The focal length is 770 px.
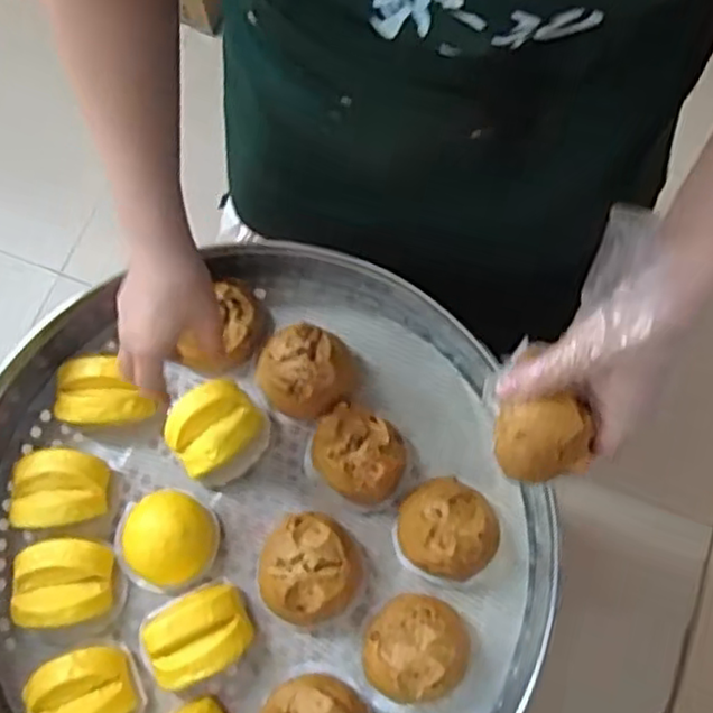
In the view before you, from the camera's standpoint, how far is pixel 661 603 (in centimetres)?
128.6

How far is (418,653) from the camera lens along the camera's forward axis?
25.04 inches

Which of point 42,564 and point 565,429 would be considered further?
point 42,564

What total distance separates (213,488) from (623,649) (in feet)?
2.848

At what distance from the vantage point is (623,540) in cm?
134.6

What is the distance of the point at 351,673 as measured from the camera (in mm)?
695

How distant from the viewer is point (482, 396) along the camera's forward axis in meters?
0.741

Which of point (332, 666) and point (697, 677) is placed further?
point (697, 677)

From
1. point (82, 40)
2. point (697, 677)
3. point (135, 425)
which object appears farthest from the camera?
point (697, 677)

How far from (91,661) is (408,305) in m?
0.437

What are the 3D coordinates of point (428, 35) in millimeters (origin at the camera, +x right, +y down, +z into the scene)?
(38, -169, 397)

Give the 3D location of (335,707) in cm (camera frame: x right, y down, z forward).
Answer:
(-1.7, 28.1, 62.7)

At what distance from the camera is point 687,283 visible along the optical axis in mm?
428

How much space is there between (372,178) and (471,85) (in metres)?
0.140

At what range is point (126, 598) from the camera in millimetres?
704

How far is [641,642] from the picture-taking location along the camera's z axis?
4.166ft

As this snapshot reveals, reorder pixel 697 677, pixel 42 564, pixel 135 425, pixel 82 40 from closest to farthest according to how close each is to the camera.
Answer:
pixel 82 40
pixel 42 564
pixel 135 425
pixel 697 677

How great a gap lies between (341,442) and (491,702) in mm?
257

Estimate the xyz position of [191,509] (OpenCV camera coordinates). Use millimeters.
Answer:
(-146, 135, 682)

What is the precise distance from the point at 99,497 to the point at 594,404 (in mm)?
459

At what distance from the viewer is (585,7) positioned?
33.8cm

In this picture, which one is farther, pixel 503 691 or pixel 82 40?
pixel 503 691

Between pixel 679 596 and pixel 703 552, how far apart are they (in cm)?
8.4
